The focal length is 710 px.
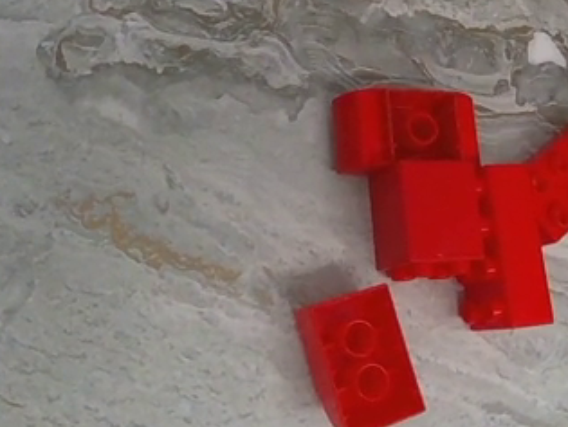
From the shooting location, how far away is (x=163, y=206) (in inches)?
10.53

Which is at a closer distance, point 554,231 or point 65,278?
point 65,278

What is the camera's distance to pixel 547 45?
1.083ft

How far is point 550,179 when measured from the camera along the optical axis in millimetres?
292

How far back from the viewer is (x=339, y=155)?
0.283 m

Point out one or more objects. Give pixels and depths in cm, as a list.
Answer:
- single red brick (361, 361): 25.6 cm

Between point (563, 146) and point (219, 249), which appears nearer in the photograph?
point (219, 249)

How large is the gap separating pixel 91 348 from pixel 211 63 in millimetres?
117

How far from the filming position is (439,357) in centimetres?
28.5

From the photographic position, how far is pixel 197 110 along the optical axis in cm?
27.8

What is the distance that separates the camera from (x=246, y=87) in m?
0.285

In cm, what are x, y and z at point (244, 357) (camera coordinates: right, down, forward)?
(-1.4, 5.3, 26.5)

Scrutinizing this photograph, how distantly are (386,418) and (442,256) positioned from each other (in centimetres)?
6.1

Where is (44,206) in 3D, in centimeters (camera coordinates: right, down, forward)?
(-8.5, -0.3, 25.6)

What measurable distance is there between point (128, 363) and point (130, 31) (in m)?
0.125

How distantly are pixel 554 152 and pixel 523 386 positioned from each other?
10.0 cm

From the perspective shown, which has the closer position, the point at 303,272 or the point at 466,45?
the point at 303,272

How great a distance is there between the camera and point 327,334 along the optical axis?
256 mm
